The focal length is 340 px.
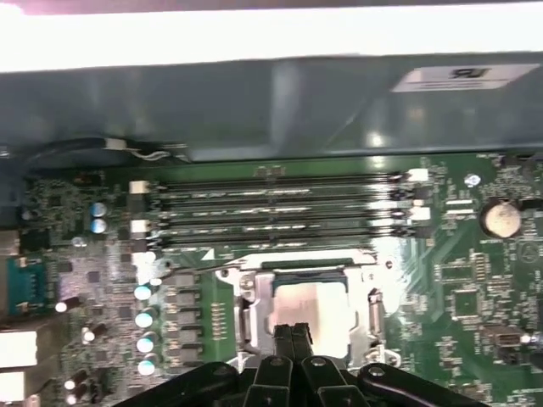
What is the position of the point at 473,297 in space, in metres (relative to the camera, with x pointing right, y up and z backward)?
(0.120, -0.053, -0.197)

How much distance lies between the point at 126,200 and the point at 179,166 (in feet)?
0.118

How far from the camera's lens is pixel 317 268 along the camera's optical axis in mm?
191

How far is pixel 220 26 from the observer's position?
4.4 cm

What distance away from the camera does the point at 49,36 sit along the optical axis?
0.143 ft

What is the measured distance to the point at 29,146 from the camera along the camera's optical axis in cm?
13.2

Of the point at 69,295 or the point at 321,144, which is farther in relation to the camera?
the point at 69,295

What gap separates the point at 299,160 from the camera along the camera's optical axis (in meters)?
0.195

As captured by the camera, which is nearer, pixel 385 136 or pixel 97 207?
pixel 385 136

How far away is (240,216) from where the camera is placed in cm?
19.3

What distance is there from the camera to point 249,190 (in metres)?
0.193

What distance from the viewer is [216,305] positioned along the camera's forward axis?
193mm

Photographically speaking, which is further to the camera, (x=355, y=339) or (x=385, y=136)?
(x=355, y=339)

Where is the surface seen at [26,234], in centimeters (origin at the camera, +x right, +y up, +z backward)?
(-12.7, -1.4, -17.4)

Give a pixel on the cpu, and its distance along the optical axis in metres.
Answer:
(312, 303), 0.187 metres

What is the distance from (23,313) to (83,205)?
0.066 metres

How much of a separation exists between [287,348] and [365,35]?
0.381ft

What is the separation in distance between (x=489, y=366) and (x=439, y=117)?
161 mm
